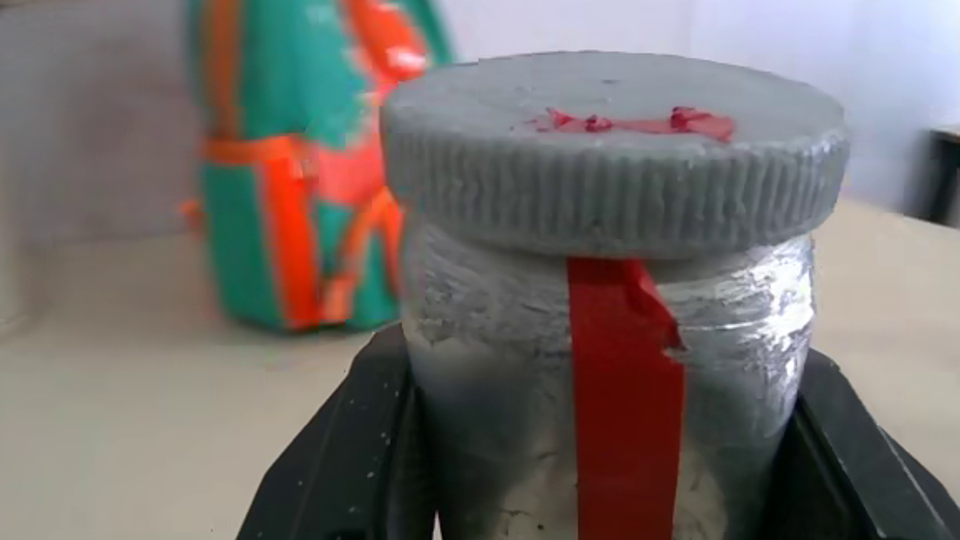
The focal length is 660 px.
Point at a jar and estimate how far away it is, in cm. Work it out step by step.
Location: (615, 442)
Edges: (414, 372), (801, 372)
Size in pixels = 801 − 414 = 387 px
True size ≈ 4.0 cm
Depth = focal length × true size / size in pixels = 660 × 4.0 / 387 = 6.8 cm
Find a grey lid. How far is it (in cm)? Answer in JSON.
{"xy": [610, 145], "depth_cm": 5.5}
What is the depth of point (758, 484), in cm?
6.9
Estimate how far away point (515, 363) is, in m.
0.061
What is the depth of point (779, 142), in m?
0.057
